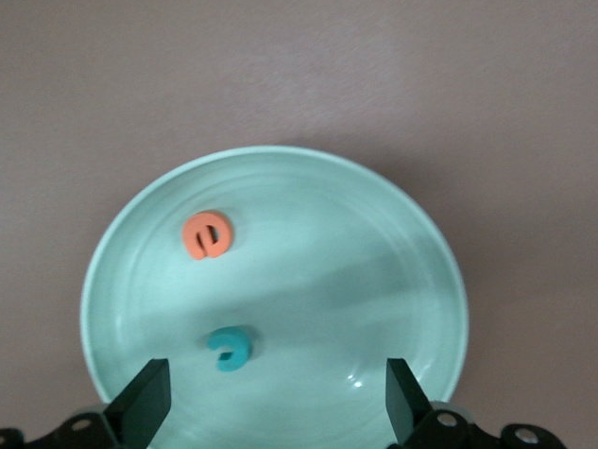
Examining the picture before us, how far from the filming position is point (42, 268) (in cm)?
20.4

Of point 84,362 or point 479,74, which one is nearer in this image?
point 479,74

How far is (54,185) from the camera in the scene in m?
0.19

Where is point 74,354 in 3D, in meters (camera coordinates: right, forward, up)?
(-0.133, 0.216, -0.077)

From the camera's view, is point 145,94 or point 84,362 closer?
point 145,94

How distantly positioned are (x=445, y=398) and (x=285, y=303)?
9.9cm

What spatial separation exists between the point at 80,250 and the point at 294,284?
0.12 metres

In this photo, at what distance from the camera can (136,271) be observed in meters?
0.19

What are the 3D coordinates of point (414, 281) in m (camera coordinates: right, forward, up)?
(0.061, 0.192, -0.030)

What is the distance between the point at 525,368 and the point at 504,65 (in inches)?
6.79

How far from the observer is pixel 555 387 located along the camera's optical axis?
21.8 cm

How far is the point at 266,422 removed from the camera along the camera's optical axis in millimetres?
216

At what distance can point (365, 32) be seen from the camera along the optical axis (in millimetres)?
178

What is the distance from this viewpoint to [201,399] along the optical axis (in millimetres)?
213

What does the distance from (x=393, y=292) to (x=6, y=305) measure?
220mm

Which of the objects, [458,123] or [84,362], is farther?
[84,362]

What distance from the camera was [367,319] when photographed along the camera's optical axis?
0.20 metres

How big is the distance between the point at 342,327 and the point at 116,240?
0.13 metres

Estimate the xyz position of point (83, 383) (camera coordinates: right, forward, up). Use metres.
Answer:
(-0.130, 0.220, -0.096)

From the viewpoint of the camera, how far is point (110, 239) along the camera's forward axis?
17.6 centimetres

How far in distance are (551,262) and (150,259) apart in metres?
0.22
